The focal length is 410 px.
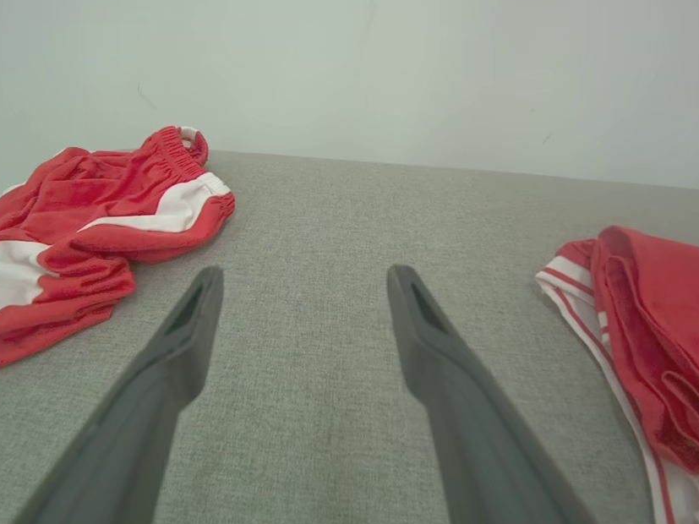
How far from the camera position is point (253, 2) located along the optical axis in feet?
1.648

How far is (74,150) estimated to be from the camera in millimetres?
344

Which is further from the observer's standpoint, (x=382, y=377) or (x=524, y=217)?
(x=524, y=217)

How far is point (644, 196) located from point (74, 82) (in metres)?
0.714

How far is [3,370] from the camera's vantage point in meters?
0.187

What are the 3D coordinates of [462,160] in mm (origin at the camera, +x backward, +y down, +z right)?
(-615, -146, 161)

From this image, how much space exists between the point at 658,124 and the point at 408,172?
402 millimetres

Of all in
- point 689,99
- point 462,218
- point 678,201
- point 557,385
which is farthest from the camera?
point 689,99

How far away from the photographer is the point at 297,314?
0.767 ft

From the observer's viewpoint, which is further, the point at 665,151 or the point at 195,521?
the point at 665,151

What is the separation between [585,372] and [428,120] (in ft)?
1.445

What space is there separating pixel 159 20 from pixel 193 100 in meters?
0.105

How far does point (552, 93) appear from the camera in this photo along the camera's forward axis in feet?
1.865

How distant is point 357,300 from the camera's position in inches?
9.77

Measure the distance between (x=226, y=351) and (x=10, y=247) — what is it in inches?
5.32

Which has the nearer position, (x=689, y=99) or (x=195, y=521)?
(x=195, y=521)

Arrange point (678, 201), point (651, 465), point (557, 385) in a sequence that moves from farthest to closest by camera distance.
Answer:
point (678, 201)
point (557, 385)
point (651, 465)

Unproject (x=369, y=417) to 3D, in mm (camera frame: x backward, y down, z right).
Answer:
(-192, 73, 9)

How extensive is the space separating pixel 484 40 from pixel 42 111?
630 mm

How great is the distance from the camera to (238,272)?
25.9 cm

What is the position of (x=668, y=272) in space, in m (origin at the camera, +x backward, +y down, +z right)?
(-0.232, 0.006, 0.168)

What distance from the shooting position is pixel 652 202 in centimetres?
41.4

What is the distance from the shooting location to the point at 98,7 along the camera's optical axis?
49.6 centimetres
